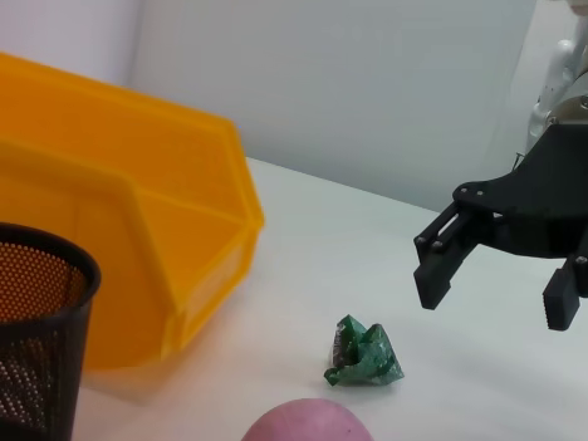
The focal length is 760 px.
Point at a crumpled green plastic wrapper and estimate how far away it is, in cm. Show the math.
Location: (366, 356)
Endpoints: (364, 328), (364, 385)
Size in pixels = 385 - 328 = 57 px
True size ~ 3.3 cm
Depth = focal length * true size / size in pixels = 760 * 3.3 / 57 = 44.0 cm
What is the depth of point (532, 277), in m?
0.699
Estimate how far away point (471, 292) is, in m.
0.633
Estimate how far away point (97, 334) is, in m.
0.390
